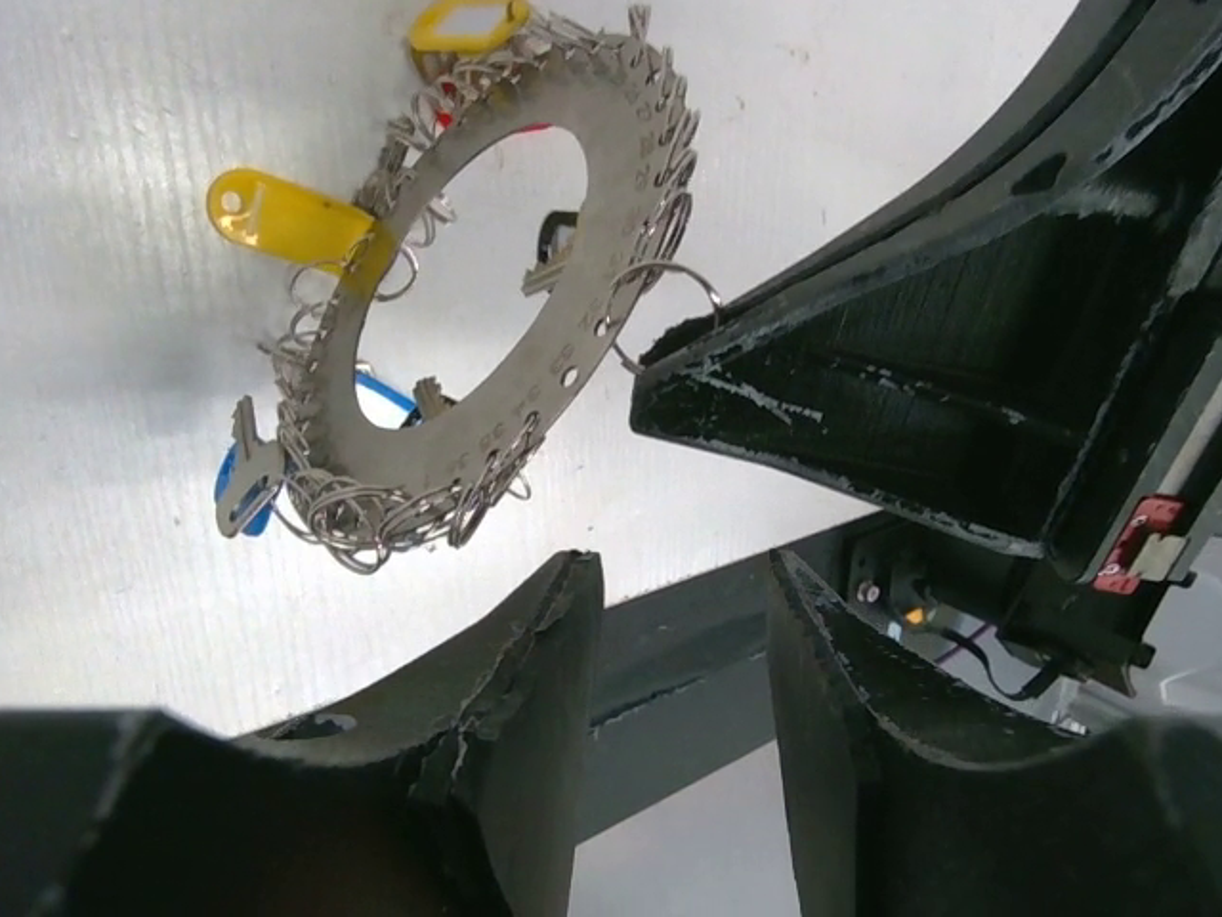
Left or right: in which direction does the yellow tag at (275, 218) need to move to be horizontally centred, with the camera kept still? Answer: right
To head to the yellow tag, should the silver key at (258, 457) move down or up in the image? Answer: up
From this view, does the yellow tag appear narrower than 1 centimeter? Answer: no
